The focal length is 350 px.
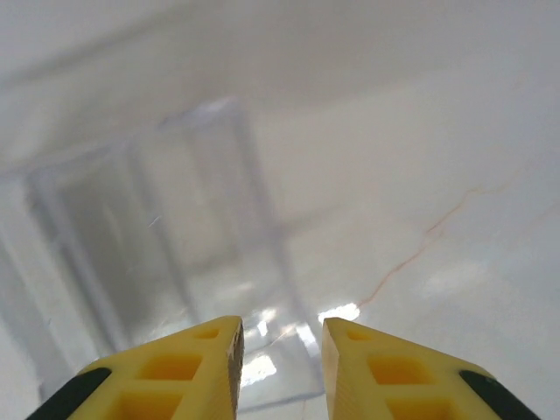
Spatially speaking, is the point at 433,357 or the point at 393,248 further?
the point at 393,248

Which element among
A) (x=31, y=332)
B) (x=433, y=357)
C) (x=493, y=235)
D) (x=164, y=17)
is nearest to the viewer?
(x=433, y=357)

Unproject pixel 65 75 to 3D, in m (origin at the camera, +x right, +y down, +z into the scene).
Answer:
(-0.088, -0.056, 0.141)

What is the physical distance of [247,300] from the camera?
0.571 feet

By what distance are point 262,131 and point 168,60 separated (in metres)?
0.05

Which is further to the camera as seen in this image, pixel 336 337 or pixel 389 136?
pixel 389 136

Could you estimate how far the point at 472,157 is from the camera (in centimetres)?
17.5

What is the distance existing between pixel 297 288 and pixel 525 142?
141mm

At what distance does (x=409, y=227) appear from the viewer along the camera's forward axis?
0.585 ft

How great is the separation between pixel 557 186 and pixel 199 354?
21.0 cm

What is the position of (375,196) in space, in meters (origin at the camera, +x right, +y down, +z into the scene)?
(0.049, -0.007, 0.172)

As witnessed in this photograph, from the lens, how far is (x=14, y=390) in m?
0.17

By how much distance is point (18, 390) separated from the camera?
0.546 ft

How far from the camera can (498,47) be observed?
16.4cm

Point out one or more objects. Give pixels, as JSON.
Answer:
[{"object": "clear plastic tray", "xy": [150, 246]}]

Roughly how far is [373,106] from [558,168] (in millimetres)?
112

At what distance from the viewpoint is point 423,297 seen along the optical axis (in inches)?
7.44

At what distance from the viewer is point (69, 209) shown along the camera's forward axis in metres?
0.15
